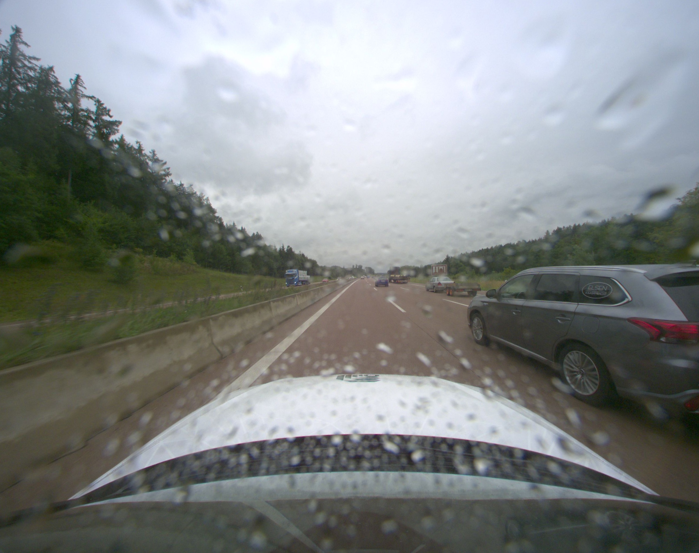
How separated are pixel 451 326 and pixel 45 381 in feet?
26.0

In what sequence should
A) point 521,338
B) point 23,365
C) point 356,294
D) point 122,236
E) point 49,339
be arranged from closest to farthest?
1. point 23,365
2. point 49,339
3. point 521,338
4. point 356,294
5. point 122,236

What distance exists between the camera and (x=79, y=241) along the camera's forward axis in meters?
39.3

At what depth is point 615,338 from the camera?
270 cm

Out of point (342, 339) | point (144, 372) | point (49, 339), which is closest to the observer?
point (49, 339)

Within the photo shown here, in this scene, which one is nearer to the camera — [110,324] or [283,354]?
[110,324]

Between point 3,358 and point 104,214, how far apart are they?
2270 inches

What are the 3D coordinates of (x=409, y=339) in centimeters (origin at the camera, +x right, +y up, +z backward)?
(133, -153, -635)

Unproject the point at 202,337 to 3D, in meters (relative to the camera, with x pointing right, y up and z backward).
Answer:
(-2.75, -1.11, -4.73)

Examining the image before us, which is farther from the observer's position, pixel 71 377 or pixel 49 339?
pixel 49 339

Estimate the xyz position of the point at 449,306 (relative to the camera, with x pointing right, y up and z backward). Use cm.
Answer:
(475, -154, -1307)

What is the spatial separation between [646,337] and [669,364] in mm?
256

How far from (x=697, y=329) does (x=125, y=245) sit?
6155cm

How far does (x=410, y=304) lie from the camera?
45.4 ft

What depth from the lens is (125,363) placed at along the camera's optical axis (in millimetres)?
3186

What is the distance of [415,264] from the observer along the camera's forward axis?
51.9 metres

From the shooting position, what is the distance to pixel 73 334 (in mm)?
3053

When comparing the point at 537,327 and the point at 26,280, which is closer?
the point at 537,327

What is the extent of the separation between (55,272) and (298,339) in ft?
121

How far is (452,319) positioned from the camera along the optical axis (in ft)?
29.9

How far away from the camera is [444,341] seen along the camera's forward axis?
5.97 metres

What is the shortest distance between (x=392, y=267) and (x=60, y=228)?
55.0 meters

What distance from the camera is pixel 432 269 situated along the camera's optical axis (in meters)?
50.5
